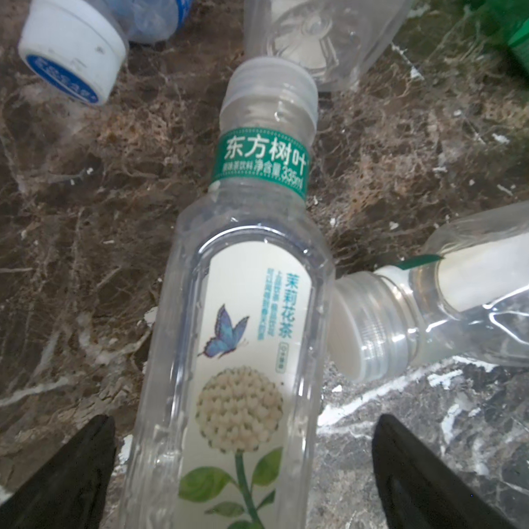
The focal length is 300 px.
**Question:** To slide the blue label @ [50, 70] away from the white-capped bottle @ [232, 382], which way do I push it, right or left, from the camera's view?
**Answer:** Left

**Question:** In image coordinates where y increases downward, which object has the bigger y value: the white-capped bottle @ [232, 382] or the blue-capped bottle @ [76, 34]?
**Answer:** The white-capped bottle

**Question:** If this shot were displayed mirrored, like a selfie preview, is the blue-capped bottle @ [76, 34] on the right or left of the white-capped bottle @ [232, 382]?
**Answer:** Right

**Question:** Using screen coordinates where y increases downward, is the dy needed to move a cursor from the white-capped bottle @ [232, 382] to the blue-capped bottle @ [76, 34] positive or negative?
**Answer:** Negative

